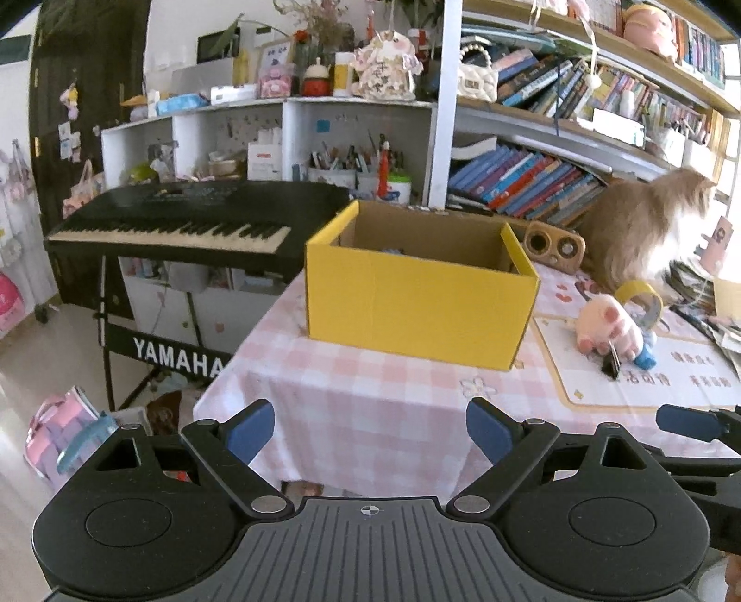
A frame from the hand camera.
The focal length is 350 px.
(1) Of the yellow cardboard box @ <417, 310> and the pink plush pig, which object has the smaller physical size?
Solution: The pink plush pig
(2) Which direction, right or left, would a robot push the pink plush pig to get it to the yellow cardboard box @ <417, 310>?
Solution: Left
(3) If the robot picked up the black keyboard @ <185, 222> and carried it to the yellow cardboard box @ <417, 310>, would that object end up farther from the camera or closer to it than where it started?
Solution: Closer
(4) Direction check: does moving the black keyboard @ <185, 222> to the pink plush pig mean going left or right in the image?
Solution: Right
